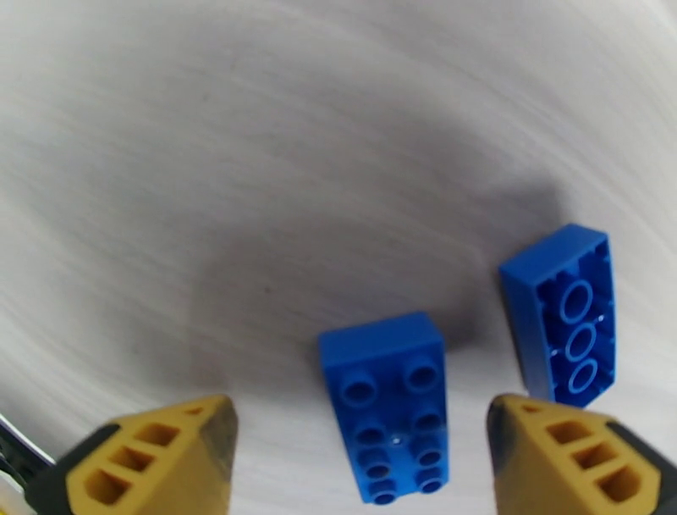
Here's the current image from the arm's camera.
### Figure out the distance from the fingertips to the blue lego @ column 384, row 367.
20 mm

